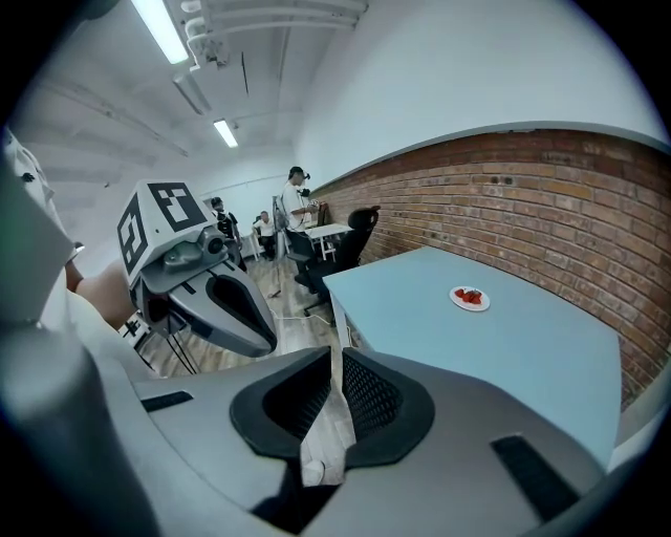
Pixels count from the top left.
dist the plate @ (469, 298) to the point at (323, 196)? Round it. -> 3.1 m
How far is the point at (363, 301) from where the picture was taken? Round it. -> 0.6 m
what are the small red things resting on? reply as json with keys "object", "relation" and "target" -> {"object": "small red things", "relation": "on", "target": "white plate"}
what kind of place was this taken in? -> it's an indoor workspace with desks, office chairs and ceiling strip lights.
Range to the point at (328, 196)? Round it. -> 2.7 m
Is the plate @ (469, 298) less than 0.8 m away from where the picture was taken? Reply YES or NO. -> YES
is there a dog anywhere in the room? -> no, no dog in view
